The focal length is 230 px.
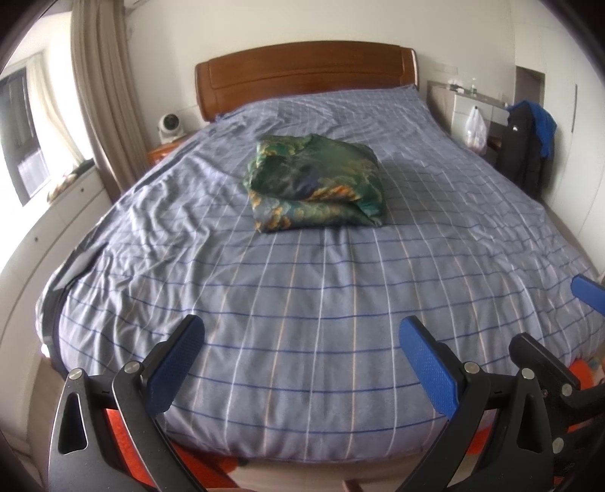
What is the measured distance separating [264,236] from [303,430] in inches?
12.21

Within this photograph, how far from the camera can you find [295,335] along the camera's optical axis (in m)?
0.259

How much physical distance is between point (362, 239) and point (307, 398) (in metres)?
0.260

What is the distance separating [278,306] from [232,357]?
8.9cm

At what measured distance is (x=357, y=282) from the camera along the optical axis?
0.309 metres

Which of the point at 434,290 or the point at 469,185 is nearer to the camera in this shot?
the point at 434,290

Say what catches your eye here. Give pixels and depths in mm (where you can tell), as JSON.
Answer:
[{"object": "bed", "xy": [340, 303], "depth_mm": 287}, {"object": "folded green patterned garment", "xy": [316, 186]}, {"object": "wooden headboard", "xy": [306, 76], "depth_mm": 1429}]

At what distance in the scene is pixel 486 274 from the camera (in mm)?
278

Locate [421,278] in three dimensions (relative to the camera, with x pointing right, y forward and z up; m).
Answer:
(0.165, 0.295, -0.043)

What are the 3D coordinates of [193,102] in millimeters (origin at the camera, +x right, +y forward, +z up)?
(-978, 1581, 1291)

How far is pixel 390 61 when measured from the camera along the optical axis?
1354 mm

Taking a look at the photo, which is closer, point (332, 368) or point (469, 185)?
point (332, 368)

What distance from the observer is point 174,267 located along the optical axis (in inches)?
15.48

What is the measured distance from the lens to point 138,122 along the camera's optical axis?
4.889 feet

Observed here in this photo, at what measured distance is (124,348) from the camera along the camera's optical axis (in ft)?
0.858

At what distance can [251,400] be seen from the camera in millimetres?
202

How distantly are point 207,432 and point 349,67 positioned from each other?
2.080m

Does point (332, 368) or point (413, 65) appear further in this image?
point (413, 65)
